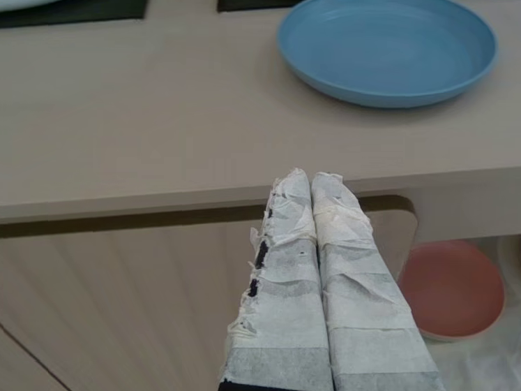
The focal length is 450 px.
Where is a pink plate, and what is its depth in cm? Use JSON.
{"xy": [452, 284], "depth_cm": 74.0}
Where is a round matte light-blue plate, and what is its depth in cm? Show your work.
Position in the image: (387, 47)
Edge pixels: (279, 47), (496, 47)
Size in pixels = 496 − 279 = 217 px
Actual size ≈ 19.3 cm
Distance from the camera = focal length × actual size / size in pixels = 450 × 19.3 / 217 = 40.0 cm
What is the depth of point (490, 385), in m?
0.694
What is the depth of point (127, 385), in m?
0.583
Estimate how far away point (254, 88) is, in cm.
41.3
